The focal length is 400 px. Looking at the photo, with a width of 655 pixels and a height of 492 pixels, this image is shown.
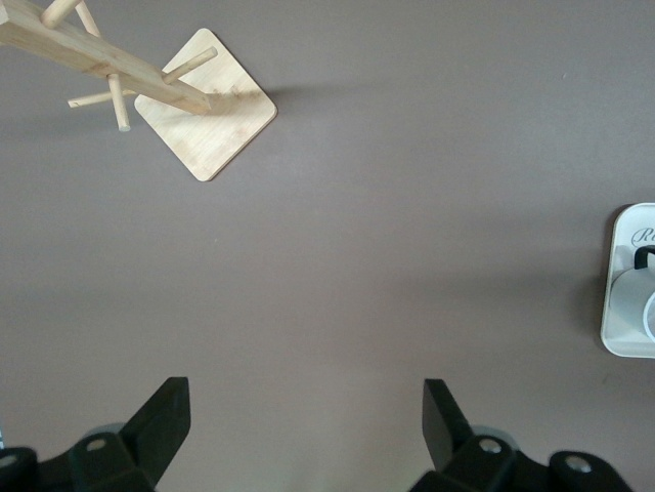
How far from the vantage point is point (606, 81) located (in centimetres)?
52.2

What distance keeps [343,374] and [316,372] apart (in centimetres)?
4.3

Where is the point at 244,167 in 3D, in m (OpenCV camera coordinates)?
(-0.130, -0.124, 0.595)

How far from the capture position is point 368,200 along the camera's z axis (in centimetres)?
58.2

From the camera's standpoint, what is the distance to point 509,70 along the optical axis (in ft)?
1.75

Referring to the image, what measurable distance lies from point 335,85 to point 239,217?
23.9 cm

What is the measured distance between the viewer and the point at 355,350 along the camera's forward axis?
623mm

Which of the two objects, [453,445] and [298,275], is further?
[298,275]

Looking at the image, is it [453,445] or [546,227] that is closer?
[453,445]

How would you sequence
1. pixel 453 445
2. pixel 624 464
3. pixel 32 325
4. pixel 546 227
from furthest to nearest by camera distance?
pixel 32 325, pixel 624 464, pixel 546 227, pixel 453 445

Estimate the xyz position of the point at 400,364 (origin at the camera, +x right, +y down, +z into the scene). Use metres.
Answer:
(0.109, 0.178, 0.618)

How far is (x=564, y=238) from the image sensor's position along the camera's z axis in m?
0.56

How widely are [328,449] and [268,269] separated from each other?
1.044 ft

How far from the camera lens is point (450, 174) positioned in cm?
56.3

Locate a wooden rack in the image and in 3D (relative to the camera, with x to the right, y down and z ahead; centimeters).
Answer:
[154,86], at (-19.3, -17.9, 43.0)

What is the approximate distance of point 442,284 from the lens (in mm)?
590

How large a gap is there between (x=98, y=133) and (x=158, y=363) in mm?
382

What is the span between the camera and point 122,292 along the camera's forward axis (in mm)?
651
